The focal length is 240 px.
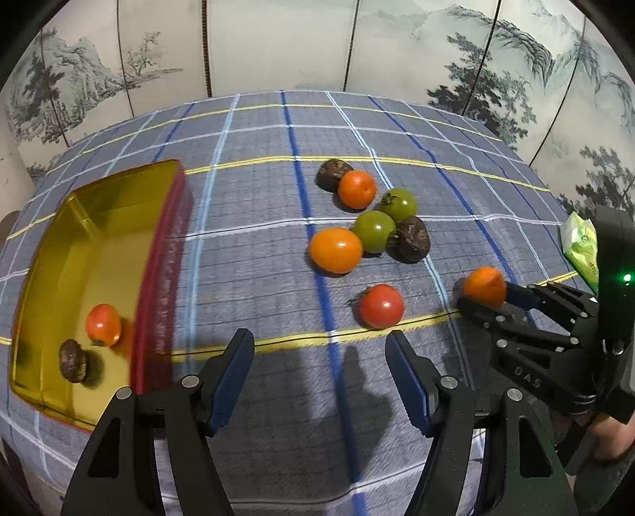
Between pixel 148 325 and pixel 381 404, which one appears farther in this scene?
pixel 381 404

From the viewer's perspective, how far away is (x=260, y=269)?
0.188m

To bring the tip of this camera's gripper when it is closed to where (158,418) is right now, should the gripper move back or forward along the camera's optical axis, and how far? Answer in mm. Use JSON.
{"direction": "back", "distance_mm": 73}

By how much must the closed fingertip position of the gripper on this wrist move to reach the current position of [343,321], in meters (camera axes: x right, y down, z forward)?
(0.019, 0.003, 0.040)

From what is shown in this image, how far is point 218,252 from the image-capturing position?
0.635 feet

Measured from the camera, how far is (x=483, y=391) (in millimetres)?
143

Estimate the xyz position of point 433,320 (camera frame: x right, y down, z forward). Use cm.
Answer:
(9.3, 4.2, 17.6)

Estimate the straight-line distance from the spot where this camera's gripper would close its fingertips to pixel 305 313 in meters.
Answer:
0.041

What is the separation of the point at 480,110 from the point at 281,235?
3.406 ft

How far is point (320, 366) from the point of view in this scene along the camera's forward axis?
5.94 inches

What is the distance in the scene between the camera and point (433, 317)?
17.8 centimetres

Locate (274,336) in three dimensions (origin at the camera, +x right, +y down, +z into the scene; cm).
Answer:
(-2.9, 4.6, 15.9)

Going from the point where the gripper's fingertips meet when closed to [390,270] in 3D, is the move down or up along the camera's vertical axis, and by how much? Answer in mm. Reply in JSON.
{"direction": "up", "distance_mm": 33}

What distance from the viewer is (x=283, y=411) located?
5.20 inches

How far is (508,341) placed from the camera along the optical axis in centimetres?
11.3

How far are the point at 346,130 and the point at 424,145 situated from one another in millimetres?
136

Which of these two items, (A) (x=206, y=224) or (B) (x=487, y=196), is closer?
(A) (x=206, y=224)

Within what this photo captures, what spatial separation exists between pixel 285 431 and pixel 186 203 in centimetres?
20.9

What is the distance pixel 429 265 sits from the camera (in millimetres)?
206

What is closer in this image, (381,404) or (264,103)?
(381,404)

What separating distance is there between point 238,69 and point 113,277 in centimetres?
81.4

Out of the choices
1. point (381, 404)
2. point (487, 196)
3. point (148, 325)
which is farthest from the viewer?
point (487, 196)

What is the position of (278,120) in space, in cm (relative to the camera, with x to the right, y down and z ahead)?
(-6.6, -24.6, 34.7)

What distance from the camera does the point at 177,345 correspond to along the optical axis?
0.483ft

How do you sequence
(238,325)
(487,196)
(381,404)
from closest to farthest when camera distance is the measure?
(381,404), (238,325), (487,196)

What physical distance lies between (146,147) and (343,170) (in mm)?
333

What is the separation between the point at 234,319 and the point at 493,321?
18.5 cm
